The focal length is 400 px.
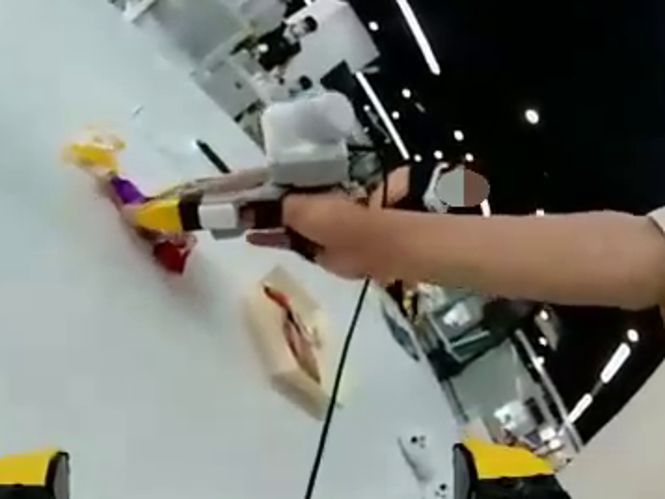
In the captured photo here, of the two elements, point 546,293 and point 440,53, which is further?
point 440,53

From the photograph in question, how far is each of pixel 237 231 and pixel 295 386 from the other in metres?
0.220

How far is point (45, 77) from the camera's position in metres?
0.331

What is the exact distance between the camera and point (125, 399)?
21.7 cm

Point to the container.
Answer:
[293, 332]

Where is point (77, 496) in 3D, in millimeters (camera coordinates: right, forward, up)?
(-125, 142, -129)

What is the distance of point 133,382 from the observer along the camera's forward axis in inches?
9.16

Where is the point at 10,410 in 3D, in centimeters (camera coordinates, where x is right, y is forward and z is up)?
(-15.8, 13.6, -8.2)

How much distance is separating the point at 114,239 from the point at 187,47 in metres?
1.622

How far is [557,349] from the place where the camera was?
195.44 inches

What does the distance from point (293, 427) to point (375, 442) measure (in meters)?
0.266

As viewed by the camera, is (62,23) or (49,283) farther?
(62,23)

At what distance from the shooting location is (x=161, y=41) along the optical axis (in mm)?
1507

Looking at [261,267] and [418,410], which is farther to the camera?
[418,410]

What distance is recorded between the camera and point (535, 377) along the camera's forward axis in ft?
16.536

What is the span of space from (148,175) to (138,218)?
0.130m

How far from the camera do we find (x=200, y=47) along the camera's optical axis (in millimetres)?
1576

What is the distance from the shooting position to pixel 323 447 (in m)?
0.425
